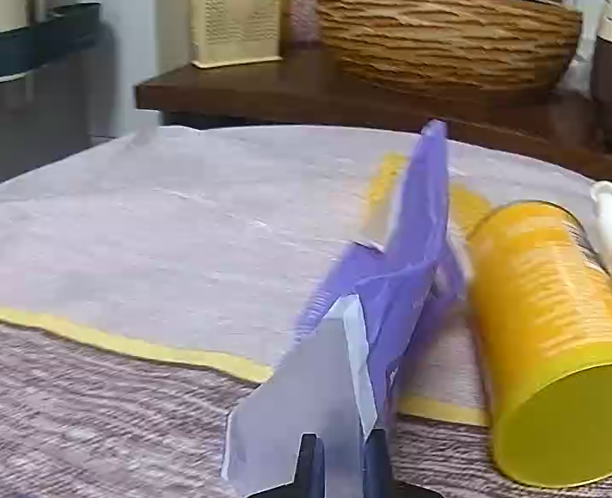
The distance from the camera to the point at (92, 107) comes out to 85.1 centimetres.
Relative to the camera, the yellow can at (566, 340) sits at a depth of 15.6 centimetres.
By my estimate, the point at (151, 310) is 25.8 centimetres from the camera.
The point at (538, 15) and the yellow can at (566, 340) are 53.2 centimetres apart.
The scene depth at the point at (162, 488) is 17.4 centimetres.
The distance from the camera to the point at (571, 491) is 17.1 centimetres.
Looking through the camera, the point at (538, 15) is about 54.3 centimetres away.
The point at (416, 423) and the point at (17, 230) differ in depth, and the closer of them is the point at (416, 423).
